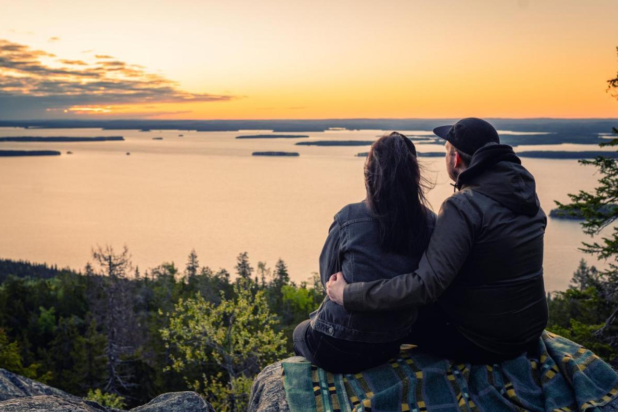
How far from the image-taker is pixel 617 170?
1211cm

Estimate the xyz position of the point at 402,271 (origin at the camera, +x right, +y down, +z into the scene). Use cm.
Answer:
(68, 48, 344)

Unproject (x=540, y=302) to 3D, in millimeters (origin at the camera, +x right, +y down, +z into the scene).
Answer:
(1713, 715, 3523)

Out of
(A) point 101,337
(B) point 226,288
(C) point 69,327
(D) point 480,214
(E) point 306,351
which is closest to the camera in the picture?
(D) point 480,214

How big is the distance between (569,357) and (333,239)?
2132 millimetres

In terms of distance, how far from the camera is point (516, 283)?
339cm

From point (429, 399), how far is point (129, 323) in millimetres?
43163

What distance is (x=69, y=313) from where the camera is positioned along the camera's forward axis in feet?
160

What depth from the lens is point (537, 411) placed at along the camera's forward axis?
3.48 metres

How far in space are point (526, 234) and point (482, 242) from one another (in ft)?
1.12

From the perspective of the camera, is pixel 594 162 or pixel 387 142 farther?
pixel 594 162

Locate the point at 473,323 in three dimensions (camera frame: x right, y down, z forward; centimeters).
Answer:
(123, 88, 354)

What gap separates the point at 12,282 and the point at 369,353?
51002 millimetres

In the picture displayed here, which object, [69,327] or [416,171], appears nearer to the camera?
[416,171]

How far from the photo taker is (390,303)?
3.26m

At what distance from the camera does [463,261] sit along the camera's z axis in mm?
3290

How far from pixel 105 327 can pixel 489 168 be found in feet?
126

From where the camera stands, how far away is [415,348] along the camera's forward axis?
4.12 metres

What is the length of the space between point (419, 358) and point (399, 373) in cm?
26

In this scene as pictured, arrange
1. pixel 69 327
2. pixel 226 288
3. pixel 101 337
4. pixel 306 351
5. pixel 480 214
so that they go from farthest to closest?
pixel 226 288 > pixel 69 327 > pixel 101 337 > pixel 306 351 > pixel 480 214

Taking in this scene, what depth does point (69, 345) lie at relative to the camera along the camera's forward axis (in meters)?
36.9

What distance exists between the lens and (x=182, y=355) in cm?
3052

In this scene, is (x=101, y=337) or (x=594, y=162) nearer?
(x=594, y=162)
